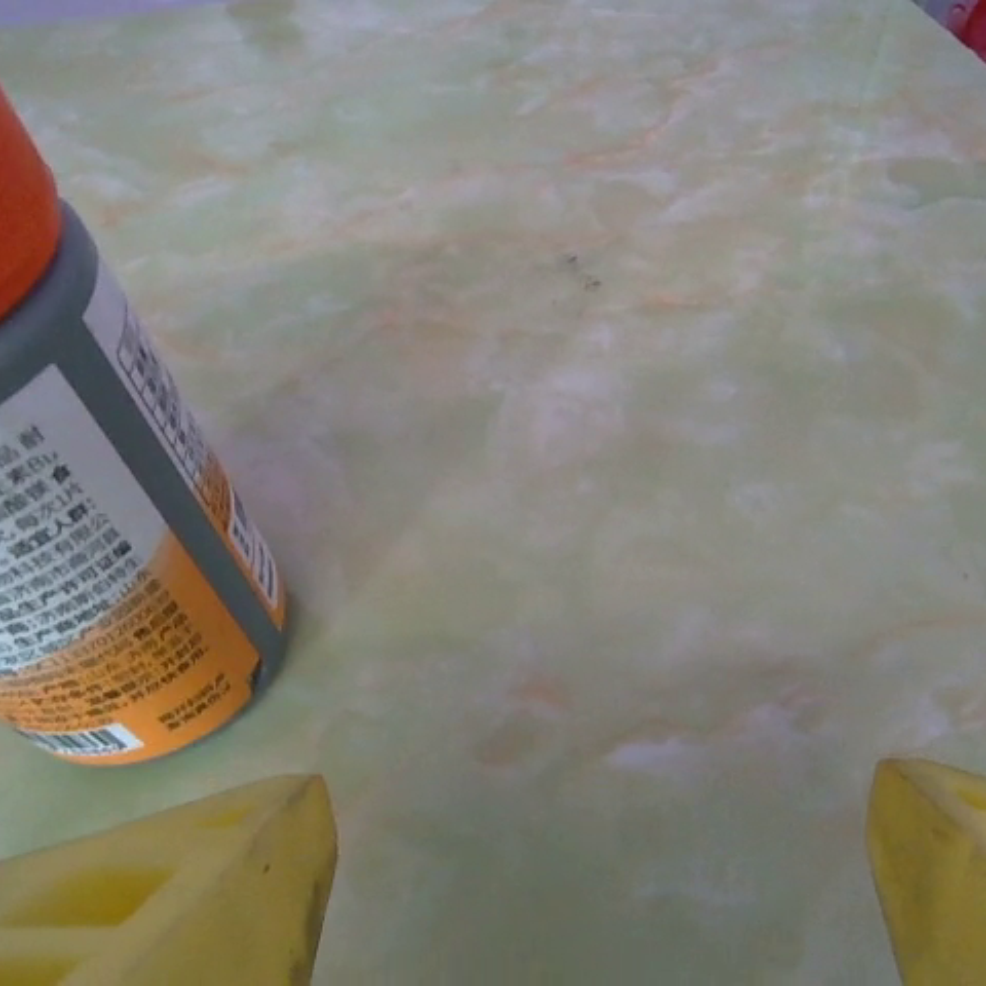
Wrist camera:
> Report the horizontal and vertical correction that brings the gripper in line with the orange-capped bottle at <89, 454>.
6.3 cm to the left, then 3.5 cm up
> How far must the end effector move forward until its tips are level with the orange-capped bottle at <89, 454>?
2.2 cm
